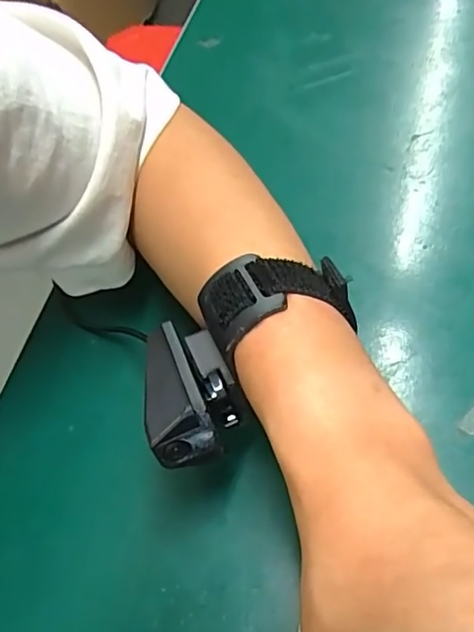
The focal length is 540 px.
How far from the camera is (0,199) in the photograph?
0.240 metres

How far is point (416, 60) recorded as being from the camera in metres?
0.425

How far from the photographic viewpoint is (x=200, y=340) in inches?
9.44

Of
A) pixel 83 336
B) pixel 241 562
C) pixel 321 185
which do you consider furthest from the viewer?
pixel 321 185

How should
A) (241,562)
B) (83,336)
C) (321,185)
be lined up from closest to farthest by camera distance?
(241,562) < (83,336) < (321,185)

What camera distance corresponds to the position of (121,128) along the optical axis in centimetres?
26.0

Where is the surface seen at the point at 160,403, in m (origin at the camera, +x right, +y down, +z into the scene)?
(-0.030, 0.038, 0.225)

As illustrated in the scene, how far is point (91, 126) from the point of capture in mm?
254

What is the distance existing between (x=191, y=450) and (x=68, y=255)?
0.124 metres

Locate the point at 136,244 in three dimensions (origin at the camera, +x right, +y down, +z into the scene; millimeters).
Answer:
(-50, -34, 294)

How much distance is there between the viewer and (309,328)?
200 mm

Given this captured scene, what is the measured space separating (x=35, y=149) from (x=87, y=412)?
0.444 ft

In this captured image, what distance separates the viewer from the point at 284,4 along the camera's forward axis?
0.519 metres

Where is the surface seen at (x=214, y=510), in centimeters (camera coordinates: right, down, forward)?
(-1.0, 9.8, 25.8)

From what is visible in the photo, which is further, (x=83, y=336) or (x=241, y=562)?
(x=83, y=336)

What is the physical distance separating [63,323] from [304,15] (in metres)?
0.350

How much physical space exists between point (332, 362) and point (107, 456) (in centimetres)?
15.3

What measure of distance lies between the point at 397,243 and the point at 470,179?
2.87 inches

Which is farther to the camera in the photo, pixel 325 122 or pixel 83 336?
pixel 325 122

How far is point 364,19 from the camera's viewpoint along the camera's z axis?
0.481 metres

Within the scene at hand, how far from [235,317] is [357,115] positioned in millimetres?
262

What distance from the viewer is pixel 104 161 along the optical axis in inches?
10.09

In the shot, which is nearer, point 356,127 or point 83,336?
point 83,336
